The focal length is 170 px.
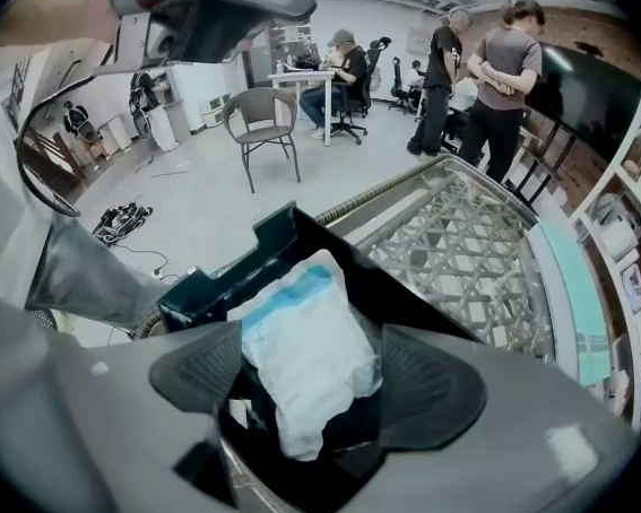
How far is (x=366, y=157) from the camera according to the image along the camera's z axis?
1.553 metres

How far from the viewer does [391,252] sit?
0.644 ft

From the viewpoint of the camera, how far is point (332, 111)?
1580mm

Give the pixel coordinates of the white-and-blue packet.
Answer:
(305, 347)

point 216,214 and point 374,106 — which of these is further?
point 374,106

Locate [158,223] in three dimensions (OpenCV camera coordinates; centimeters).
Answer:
(-138.4, -26.0, 108.8)

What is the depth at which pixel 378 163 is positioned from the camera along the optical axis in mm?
1502

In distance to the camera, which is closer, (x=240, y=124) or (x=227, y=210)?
(x=227, y=210)

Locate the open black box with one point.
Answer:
[240,264]

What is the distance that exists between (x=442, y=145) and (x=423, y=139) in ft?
2.268

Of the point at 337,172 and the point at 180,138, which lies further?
the point at 180,138

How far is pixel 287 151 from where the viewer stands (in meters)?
1.567

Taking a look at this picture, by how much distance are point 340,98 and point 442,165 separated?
1643 mm

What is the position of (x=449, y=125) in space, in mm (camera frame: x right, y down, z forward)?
(1524, -1453, 1386)

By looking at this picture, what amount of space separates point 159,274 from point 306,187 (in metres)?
1.242

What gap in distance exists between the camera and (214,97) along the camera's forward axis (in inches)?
81.78

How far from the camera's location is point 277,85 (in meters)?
1.114

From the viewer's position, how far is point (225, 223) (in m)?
1.083

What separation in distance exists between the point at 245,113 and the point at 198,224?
953mm
